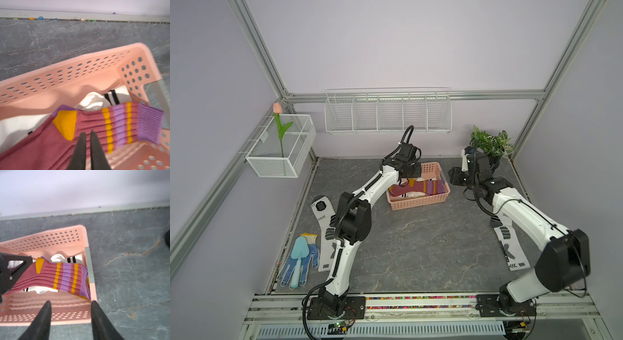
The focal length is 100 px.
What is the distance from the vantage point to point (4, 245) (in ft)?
0.903

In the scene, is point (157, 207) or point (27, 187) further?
point (157, 207)

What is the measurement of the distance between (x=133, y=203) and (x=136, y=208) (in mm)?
21

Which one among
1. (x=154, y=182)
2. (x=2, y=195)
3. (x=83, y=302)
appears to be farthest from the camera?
(x=2, y=195)

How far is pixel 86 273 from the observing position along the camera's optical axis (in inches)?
10.19

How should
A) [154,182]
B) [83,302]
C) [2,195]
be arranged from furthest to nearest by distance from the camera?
[2,195] > [154,182] > [83,302]

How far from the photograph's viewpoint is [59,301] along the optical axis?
0.897 feet

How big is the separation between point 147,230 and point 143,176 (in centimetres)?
14.2

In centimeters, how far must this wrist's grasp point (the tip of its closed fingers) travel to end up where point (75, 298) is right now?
19.1

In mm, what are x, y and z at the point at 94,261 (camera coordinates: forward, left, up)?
(310, -27, -19)

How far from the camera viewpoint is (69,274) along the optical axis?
26.8 cm

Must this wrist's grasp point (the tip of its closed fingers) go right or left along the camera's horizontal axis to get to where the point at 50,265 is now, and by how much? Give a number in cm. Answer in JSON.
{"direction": "left", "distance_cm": 9.2}

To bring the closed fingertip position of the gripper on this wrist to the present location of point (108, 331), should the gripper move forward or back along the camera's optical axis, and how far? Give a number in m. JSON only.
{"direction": "back", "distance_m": 0.030}

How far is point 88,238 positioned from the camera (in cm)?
34.0

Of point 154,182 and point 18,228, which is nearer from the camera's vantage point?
point 154,182

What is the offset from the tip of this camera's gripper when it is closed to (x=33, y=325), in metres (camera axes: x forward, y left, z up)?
(-0.035, 0.020, 0.004)

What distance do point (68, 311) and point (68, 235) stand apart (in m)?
0.200

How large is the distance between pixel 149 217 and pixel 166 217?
0.144 ft

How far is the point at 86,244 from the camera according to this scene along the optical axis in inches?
9.43

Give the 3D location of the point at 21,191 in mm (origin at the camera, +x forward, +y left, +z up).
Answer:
(319, 236, 223)

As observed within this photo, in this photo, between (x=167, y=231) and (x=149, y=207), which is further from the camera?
(x=149, y=207)

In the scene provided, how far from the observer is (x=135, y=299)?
27.0cm

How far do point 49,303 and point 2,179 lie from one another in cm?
42.6

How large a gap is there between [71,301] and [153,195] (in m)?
0.405

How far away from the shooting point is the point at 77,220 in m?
0.371

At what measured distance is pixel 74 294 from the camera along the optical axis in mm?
276

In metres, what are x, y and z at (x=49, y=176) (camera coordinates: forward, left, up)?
(0.280, 0.113, 0.231)
